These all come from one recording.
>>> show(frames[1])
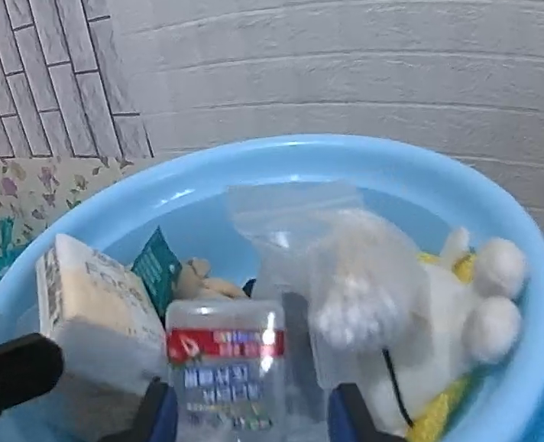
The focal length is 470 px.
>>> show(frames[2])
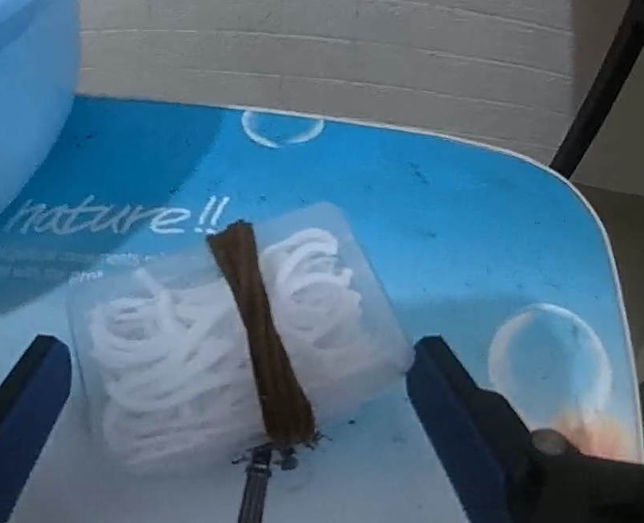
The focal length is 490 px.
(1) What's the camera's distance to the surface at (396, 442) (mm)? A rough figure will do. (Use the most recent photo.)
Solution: 131
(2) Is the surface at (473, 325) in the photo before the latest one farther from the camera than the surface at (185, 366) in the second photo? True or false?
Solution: True
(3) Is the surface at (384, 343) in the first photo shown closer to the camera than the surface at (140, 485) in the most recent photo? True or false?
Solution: False
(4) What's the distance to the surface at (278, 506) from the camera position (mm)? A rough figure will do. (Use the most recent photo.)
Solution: 118
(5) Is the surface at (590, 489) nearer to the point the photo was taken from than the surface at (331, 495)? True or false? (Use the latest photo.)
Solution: True
